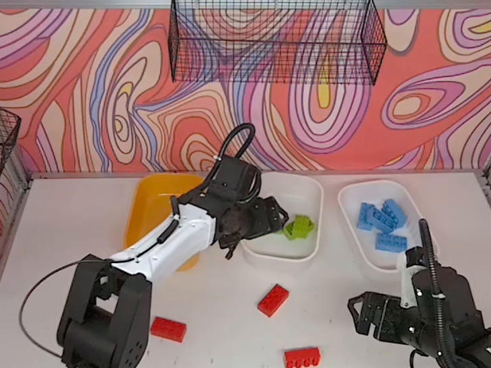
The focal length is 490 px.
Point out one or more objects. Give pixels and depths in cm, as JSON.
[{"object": "blue lego brick", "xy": [387, 221], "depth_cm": 111.6}, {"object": "blue lego brick", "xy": [368, 216], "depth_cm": 111.4}, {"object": "red lego brick", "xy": [270, 305], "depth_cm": 99.0}, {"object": "red lego brick on side", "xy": [293, 358], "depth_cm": 90.0}]
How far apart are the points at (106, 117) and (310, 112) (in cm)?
48.1
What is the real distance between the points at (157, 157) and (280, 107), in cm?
33.3
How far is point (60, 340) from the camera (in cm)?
58.3
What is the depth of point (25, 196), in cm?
125.5
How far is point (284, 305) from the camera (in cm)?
100.3
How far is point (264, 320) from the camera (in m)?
0.99
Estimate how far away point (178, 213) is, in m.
0.70
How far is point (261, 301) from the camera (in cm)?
99.0
